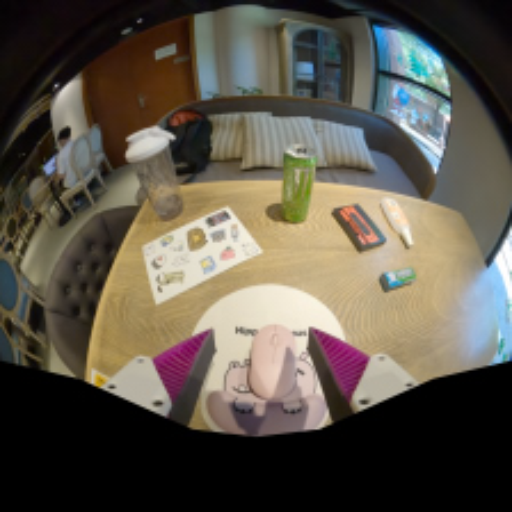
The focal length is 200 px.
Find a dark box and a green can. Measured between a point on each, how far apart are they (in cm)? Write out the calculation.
Dark box: pixel (357, 225), depth ≈ 37.8 cm
Green can: pixel (296, 186), depth ≈ 33.3 cm
Difference in the image plane ≈ 15.4 cm
Depth difference = 37.8 − 33.3 = 4.5 cm
Straight-line distance = √(difference in the image plane² + depth difference²) = √(15.4² + 4.5²) = 16.0 cm
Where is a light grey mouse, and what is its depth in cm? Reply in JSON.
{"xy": [259, 366], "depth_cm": 23.0}
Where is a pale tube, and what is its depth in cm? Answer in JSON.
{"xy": [398, 220], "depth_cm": 37.8}
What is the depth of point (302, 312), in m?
0.289
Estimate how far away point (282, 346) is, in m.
0.247
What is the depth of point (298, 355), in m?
0.250
